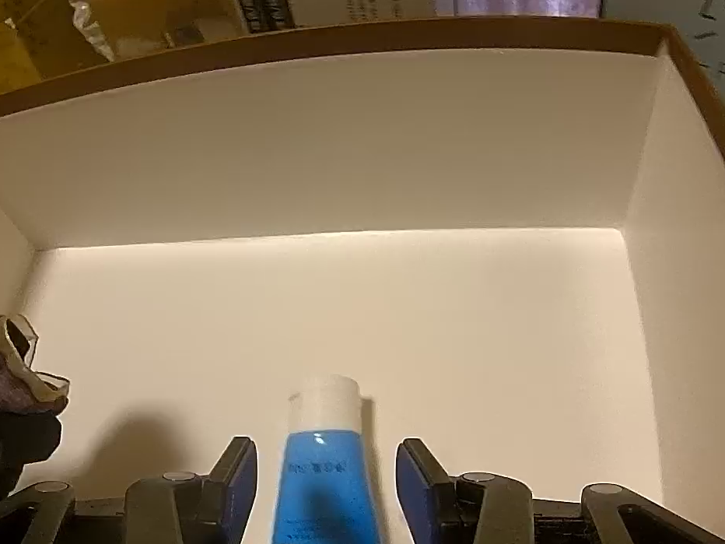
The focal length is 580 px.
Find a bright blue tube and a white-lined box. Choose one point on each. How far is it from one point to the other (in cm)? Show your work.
Bright blue tube: pixel (325, 521), depth ≈ 19.8 cm
White-lined box: pixel (327, 179), depth ≈ 25.8 cm
Gap in the image plane ≈ 13.4 cm
Depth gap = 25.8 − 19.8 = 6.0 cm
Straight-line distance = √(gap in the image plane² + depth gap²) = √(13.4² + 6.0²) = 14.7 cm
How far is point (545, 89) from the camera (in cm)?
19.8
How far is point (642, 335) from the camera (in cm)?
23.0
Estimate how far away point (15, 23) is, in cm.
74.2
